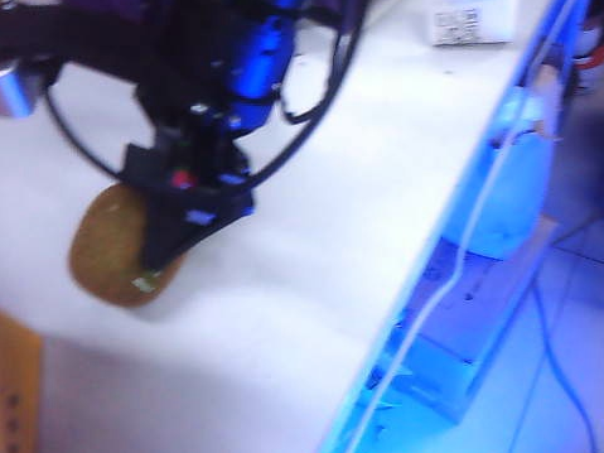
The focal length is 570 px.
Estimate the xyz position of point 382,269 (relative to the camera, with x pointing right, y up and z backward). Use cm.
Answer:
(4.8, -2.6, -33.7)

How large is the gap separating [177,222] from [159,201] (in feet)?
0.048

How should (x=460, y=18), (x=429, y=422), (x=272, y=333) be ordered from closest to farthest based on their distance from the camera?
(x=272, y=333) → (x=460, y=18) → (x=429, y=422)

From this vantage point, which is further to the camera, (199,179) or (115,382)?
(115,382)

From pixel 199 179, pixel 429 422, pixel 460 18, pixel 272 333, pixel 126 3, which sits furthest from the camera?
pixel 429 422

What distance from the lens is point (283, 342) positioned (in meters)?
0.324

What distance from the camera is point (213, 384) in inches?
12.56

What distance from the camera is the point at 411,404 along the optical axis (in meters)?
1.138

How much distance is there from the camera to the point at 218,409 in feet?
1.021

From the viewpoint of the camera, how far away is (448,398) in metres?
0.911

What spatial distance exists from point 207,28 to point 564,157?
133.0 centimetres

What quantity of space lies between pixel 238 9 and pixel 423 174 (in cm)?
17.1

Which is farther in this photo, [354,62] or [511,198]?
[511,198]

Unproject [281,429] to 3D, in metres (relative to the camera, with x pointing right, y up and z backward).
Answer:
(-0.011, -0.107, -0.299)

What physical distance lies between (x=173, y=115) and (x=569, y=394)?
1083mm

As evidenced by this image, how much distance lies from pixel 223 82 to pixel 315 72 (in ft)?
0.604

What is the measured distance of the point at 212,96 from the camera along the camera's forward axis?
0.872 feet

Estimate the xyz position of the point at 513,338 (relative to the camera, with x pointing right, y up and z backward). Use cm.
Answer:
(44.6, -23.6, -116.7)

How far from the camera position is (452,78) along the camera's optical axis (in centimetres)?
40.8

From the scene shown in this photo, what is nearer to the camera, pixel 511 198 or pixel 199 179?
pixel 199 179

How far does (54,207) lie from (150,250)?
132 mm

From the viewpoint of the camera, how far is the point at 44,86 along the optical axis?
0.278 m

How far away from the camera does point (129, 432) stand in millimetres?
314
